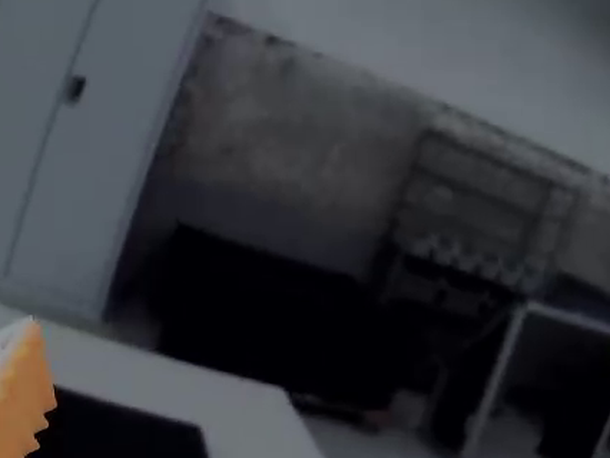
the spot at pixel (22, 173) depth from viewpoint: 3.28 metres
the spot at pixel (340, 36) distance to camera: 3.69 metres
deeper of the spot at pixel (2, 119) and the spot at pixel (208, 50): the spot at pixel (208, 50)
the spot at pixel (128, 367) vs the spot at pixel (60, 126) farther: the spot at pixel (60, 126)
